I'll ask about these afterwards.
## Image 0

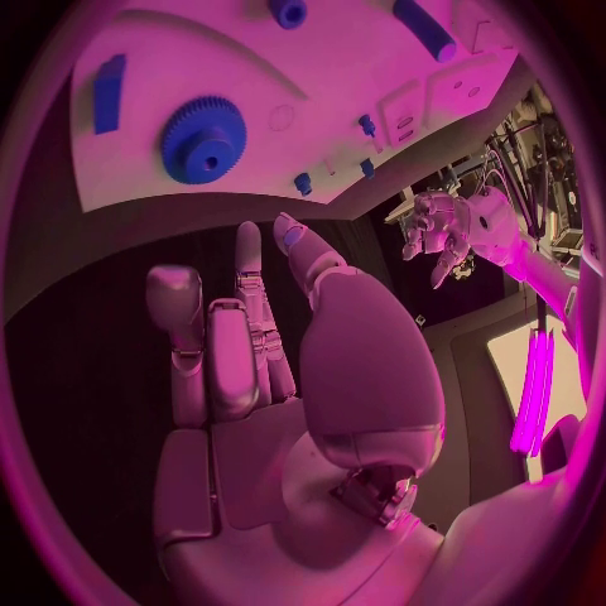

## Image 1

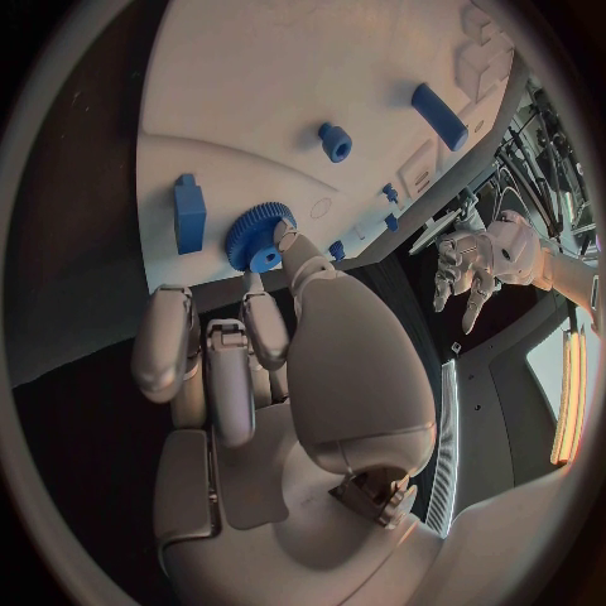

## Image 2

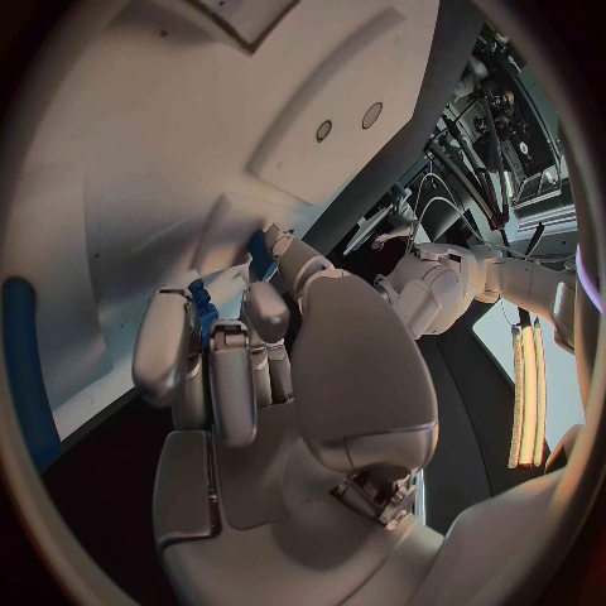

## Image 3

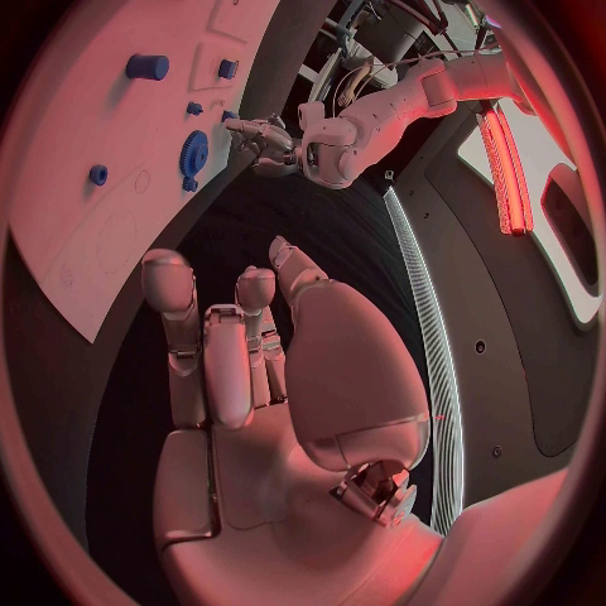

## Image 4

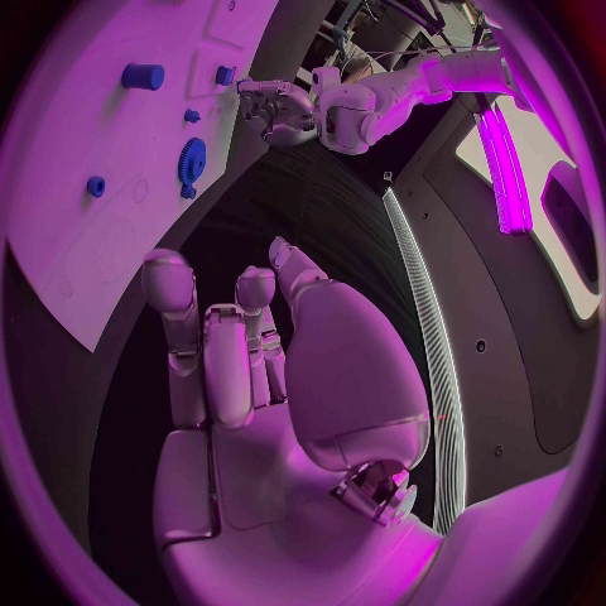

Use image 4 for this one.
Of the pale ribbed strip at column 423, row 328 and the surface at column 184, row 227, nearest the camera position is the surface at column 184, row 227.
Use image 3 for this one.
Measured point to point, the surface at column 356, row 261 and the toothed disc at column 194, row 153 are 1.16 m apart.
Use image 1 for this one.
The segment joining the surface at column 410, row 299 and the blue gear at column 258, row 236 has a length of 2.66 m.
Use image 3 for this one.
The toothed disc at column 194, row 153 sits 0.18 m from the camera.
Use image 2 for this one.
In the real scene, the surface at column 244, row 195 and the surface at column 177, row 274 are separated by 0.06 m, point to point.
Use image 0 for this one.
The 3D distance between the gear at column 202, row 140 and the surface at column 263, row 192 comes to 0.14 m.
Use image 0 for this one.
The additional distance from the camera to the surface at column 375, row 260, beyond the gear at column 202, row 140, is 2.11 m.
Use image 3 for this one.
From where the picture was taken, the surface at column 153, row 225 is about 0.18 m away.
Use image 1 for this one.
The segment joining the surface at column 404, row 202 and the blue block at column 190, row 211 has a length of 0.32 m.
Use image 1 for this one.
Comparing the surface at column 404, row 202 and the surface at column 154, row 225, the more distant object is the surface at column 404, row 202.
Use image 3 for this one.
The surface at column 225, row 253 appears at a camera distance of 0.71 m.
